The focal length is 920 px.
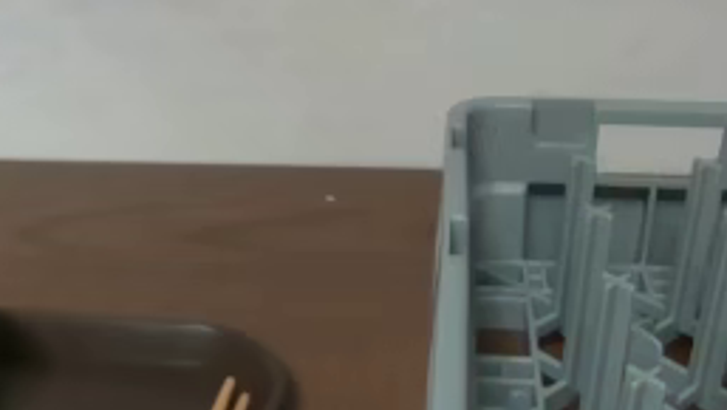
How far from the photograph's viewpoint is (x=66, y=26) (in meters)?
0.59

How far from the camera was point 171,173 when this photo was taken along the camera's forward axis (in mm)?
613

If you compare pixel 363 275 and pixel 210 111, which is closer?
pixel 363 275

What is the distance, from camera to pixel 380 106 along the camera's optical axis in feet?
1.96

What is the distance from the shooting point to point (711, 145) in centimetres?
59.8

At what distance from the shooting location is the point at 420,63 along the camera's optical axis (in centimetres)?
58.5

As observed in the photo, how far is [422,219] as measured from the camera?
0.55 meters

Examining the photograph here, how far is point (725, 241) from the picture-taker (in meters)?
0.36

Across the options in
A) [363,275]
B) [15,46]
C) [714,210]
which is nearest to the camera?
[714,210]

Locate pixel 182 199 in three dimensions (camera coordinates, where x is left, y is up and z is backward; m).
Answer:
(0.112, 0.002, -0.576)

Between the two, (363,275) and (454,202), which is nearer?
(454,202)

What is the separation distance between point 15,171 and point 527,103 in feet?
1.20

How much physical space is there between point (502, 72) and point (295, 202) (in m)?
0.15

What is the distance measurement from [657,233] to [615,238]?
20mm

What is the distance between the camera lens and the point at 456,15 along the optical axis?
571 mm

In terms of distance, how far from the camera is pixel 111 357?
0.41 meters

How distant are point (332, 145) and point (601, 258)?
0.909ft

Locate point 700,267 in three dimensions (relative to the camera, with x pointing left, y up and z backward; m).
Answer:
(-0.153, -0.029, -0.413)

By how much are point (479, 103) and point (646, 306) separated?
0.403 ft

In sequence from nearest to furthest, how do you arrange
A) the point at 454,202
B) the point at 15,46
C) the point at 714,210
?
1. the point at 454,202
2. the point at 714,210
3. the point at 15,46

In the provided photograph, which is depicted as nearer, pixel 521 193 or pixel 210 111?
pixel 521 193

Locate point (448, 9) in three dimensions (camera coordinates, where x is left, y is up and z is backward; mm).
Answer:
(-52, 116, -570)

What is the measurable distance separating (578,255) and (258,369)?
0.15 meters
